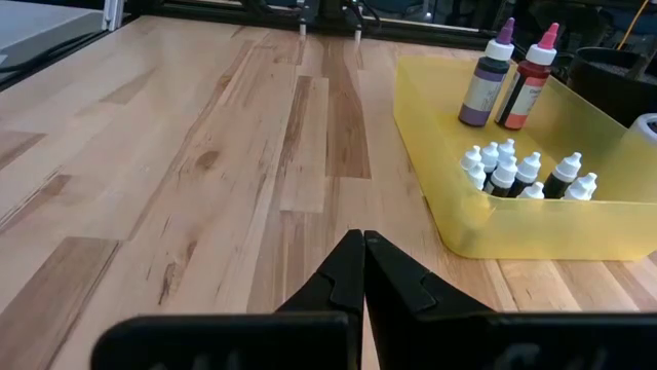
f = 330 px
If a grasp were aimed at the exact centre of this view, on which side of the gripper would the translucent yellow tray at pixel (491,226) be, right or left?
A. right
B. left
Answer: A
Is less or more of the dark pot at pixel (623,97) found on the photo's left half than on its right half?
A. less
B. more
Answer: A
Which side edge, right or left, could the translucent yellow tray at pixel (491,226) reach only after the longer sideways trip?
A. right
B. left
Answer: B
